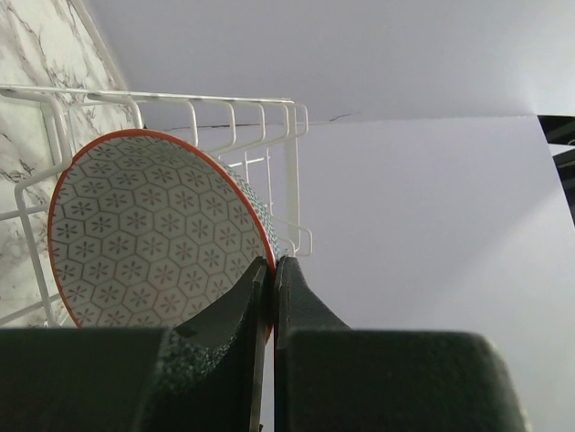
- depth of pixel (182, 298)
[centimeters] Tell me briefly.
- The depth of pixel (182, 298) is 18.2 centimeters.
- Could you check if pixel (419, 30) is closer to the camera than 110 centimeters?
- yes
- How far off is pixel (329, 59) from pixel (224, 52)? [centimeters] Tell me briefly.
- The real-world distance between pixel (224, 52) and pixel (329, 59) is approximately 16.9 centimeters.
- Which is the more distant of pixel (292, 22) and pixel (462, 79)? Tell me briefly.
- Comparing pixel (462, 79) and pixel (292, 22), the more distant object is pixel (462, 79).
- Pixel (329, 59) is less than 30 centimeters from camera, true?
- no
- I'm wondering how far pixel (182, 298) is from pixel (294, 15). [centimeters] Tell me briefly.
- In the real scene, pixel (294, 15) and pixel (182, 298) are separated by 43.0 centimeters, point to point.
